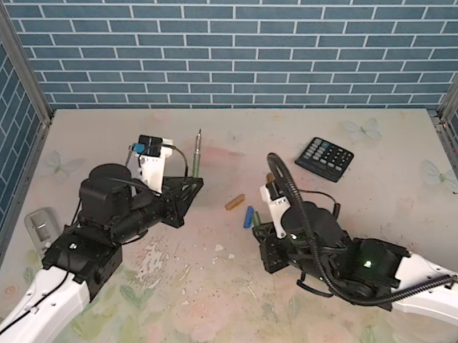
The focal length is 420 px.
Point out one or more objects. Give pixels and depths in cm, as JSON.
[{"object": "black calculator", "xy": [328, 160], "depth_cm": 109.9}]
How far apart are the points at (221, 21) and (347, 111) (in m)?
0.469
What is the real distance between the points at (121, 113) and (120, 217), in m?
0.700
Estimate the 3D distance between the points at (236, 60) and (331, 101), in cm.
31.8
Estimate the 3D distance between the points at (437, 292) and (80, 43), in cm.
97.8
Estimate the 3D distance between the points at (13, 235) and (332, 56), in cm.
91.3
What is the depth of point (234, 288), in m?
0.905
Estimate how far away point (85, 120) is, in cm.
122.7
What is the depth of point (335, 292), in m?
0.551
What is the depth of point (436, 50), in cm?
111.3
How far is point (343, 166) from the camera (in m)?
1.094
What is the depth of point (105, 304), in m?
0.878
